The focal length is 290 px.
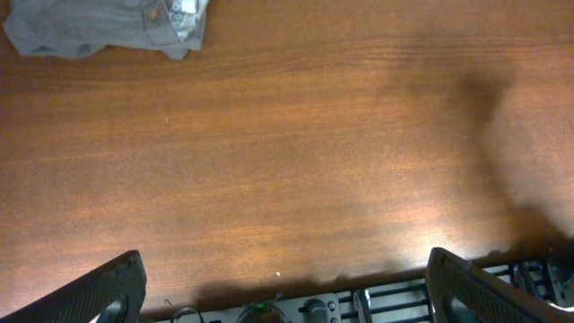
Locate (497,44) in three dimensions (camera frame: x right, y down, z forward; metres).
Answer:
(0.351, -0.197, 0.483)

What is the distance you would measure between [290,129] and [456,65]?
0.294 meters

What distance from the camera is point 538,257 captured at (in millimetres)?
428

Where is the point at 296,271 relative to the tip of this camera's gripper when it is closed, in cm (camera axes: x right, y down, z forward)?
(1.2, 11.6, 30.2)

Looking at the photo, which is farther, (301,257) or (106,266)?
(301,257)

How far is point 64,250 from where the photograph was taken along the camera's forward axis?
375 mm

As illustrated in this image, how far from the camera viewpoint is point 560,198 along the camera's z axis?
1.472 feet

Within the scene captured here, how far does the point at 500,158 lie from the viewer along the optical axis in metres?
0.450

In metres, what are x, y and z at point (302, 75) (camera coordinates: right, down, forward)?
(0.022, -0.131, 0.443)

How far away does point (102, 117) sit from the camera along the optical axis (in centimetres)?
40.6

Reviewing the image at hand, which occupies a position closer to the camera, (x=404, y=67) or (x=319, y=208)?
(x=319, y=208)

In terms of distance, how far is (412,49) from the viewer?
1.533 ft

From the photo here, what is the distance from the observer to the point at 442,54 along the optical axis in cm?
47.1

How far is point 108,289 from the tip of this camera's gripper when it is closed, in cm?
5.0

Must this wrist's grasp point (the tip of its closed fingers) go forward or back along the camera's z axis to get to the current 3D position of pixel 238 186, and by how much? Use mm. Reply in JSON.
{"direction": "forward", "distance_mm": 313}

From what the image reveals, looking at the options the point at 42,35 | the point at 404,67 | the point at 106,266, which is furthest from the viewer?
the point at 404,67

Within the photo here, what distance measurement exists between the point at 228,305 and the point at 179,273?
0.252 ft

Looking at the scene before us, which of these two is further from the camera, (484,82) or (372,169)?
(484,82)

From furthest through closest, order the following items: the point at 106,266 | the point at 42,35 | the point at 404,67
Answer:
the point at 404,67 > the point at 42,35 > the point at 106,266

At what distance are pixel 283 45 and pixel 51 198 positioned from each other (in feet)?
1.278

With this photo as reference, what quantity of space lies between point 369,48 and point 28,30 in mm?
472

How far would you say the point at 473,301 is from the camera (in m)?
0.073

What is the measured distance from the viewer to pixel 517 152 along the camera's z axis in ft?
1.490

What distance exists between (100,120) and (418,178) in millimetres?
466

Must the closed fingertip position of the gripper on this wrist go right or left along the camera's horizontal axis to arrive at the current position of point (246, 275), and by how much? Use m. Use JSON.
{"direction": "left", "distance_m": 0.056}

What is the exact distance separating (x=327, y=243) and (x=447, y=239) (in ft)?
0.588

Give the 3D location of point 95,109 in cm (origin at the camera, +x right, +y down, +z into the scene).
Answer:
(-27.2, -7.5, 40.7)
